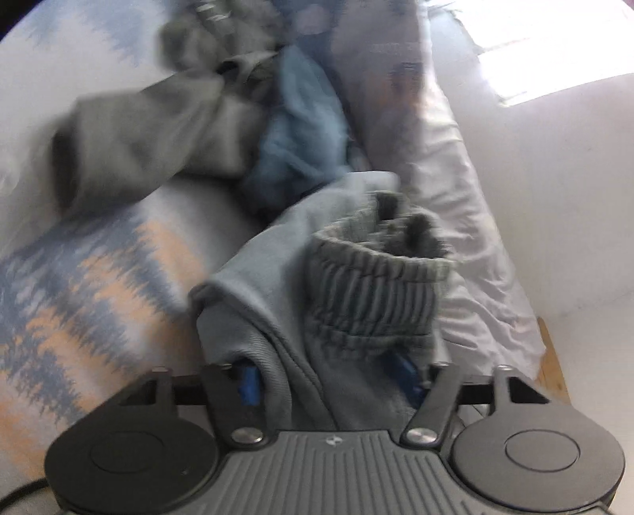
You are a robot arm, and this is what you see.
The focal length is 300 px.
From where the camera is, is the patterned blue-and-orange bed cover located at <90, 285> the more distant one compared to the crumpled blue garment located at <300, 135>?
Options: No | Yes
No
is the surface at <281, 204> behind the surface at <558, 427> depth-wise
Options: No | Yes
Yes
Looking at this photo, what's the depth of the surface at <575, 394>?
Options: 55 inches | 35 inches
35 inches
how far away is the surface at <170, 302> from the camera in this shot
Options: 3 inches | 6 inches
6 inches
Give me the depth of the surface at <552, 240>.
Options: 44 inches | 21 inches
44 inches
Is the surface at <572, 306> less than 30 inches away from where the picture was taken?
Options: No | Yes
No
